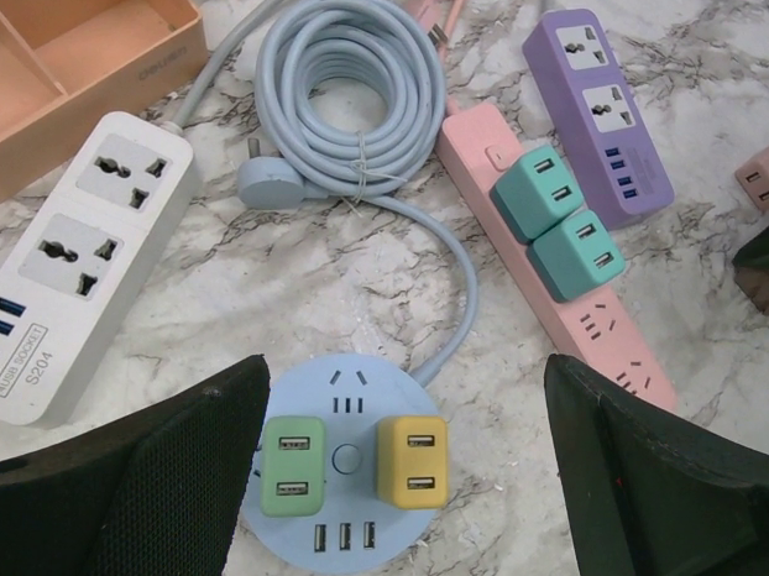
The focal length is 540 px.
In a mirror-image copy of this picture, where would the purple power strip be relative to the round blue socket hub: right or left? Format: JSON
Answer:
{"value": "left"}
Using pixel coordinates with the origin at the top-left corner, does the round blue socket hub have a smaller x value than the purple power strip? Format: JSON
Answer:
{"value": "yes"}
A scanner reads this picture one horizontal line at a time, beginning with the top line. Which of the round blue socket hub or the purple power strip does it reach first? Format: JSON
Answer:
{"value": "the purple power strip"}
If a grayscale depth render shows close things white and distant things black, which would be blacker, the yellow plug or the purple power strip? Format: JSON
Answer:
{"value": "the purple power strip"}
